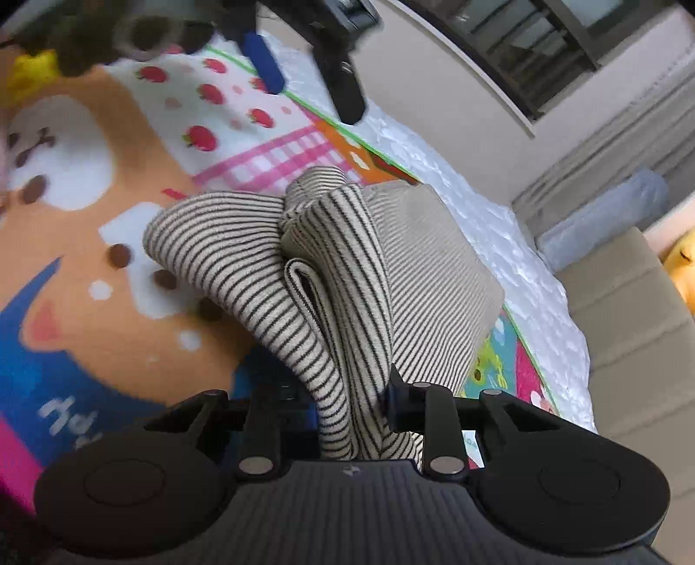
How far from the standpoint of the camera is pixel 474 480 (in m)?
0.05

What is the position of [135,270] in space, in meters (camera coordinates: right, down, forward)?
(-0.121, -0.012, 0.151)

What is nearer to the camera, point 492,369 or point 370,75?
point 492,369

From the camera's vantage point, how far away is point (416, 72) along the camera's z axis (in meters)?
1.18

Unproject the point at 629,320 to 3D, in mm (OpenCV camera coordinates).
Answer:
(683, 67, 581)

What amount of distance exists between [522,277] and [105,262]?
0.63m

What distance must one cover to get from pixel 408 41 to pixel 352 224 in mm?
1450

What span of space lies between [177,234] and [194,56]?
275mm

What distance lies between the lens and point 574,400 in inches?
19.01

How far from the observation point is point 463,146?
139.4 cm

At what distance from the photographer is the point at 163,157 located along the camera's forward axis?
0.19 metres

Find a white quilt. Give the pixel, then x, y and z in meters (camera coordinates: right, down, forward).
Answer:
(500,244), at (0.283, -0.094, 0.572)

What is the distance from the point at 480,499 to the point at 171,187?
0.23 meters

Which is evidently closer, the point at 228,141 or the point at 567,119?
the point at 228,141

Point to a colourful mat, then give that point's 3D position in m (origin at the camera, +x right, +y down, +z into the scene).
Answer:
[87, 217], at (-0.152, -0.043, 0.136)

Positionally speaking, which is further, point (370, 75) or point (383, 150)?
point (370, 75)

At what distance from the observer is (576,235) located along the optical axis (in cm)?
129.2

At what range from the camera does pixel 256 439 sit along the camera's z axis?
0.06m

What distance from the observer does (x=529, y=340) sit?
1.452 ft
